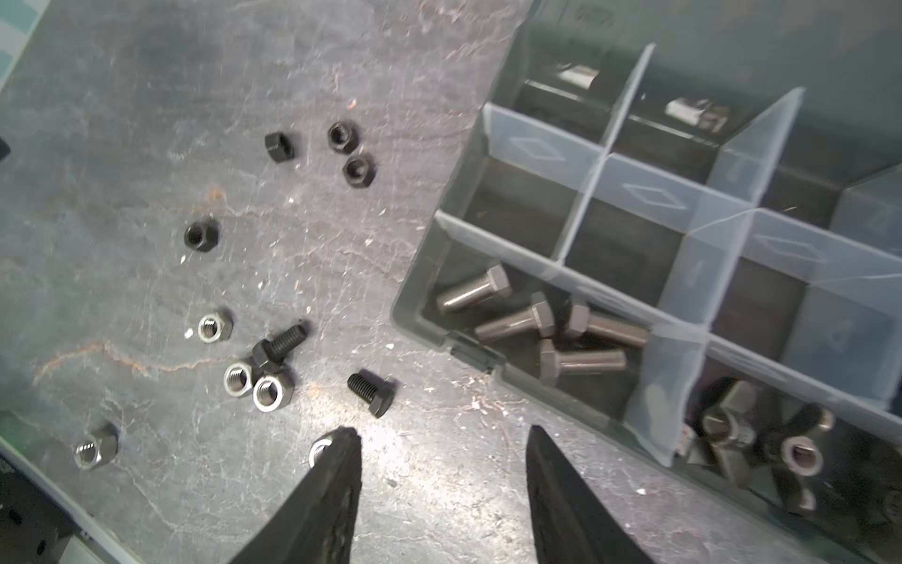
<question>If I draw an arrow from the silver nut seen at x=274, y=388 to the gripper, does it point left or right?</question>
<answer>right</answer>
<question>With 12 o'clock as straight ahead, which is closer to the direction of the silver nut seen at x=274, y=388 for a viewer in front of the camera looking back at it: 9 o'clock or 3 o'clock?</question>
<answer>3 o'clock</answer>
